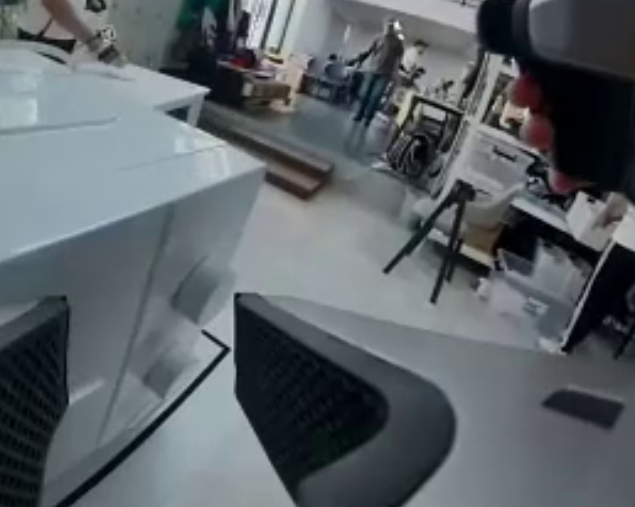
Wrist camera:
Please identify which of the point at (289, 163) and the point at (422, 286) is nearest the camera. The point at (422, 286).
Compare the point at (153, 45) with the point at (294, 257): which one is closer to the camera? The point at (294, 257).
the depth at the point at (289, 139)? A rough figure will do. 3.8 m.
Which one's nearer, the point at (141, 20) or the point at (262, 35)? The point at (141, 20).
